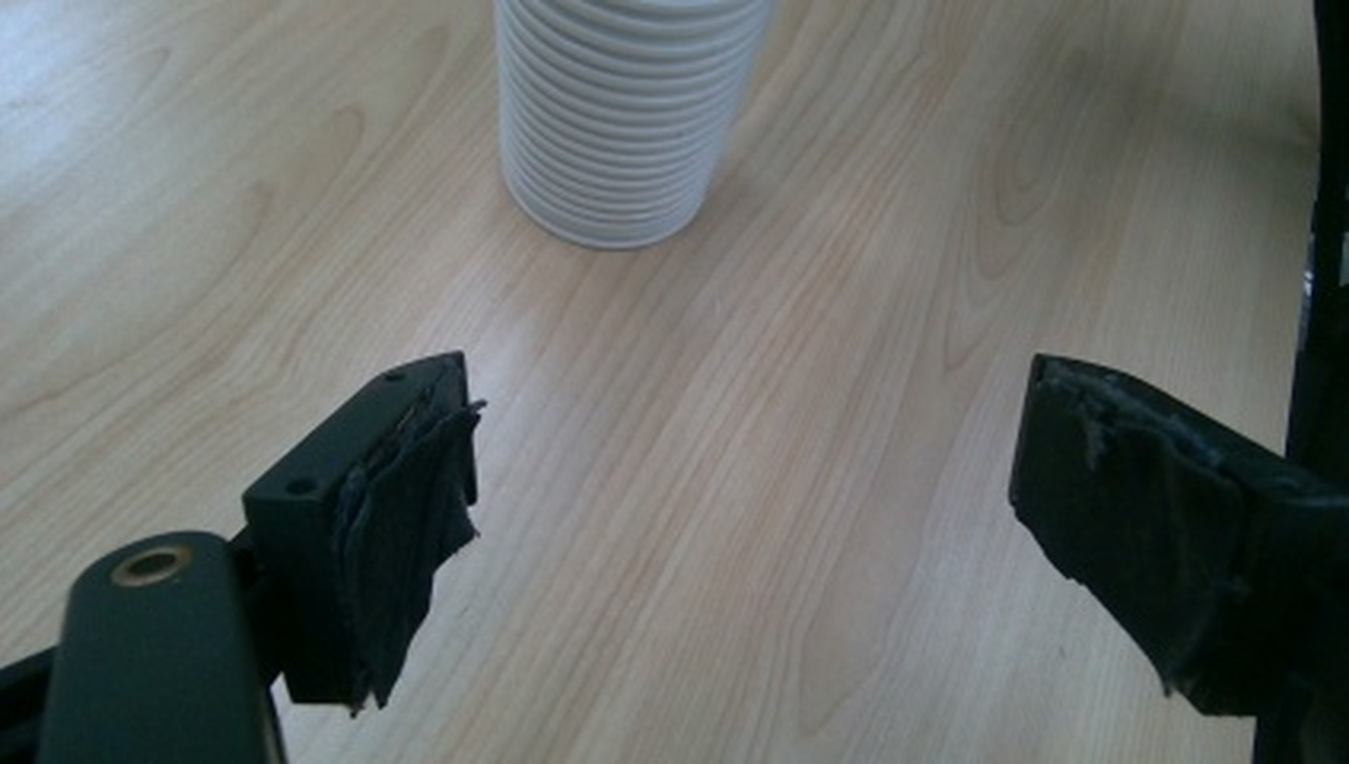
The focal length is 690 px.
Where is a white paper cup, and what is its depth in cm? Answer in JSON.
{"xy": [622, 71], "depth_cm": 16.5}
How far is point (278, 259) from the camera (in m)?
0.209
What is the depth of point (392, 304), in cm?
21.0
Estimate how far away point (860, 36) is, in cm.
29.8
